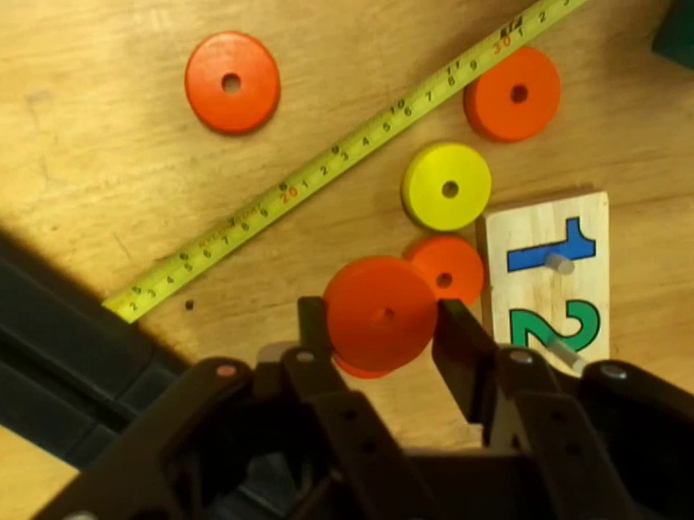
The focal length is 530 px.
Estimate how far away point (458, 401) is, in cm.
14.8
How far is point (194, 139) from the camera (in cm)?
21.7
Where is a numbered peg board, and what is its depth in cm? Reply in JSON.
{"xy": [546, 305], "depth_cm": 23.6}
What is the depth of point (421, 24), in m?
0.210
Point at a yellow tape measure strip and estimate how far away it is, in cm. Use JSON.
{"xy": [199, 255], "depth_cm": 22.4}
